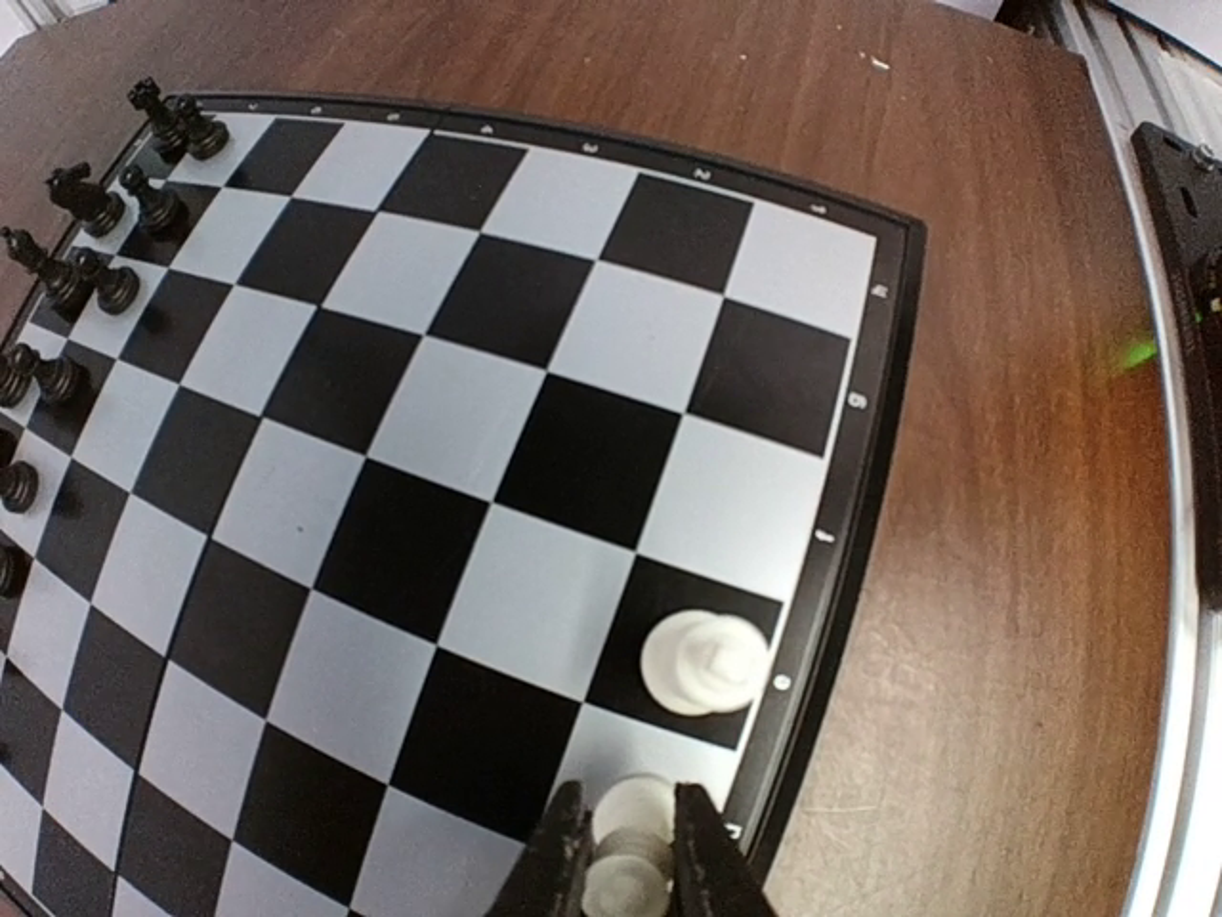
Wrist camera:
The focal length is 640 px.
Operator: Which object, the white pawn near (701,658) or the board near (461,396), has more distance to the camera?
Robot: The board is further.
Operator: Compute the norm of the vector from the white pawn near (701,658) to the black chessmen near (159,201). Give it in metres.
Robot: My estimate is 0.205 m.
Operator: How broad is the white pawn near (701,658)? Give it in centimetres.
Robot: 2.3 cm or so.
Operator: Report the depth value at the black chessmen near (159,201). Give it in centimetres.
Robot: Close to 15.3 cm.
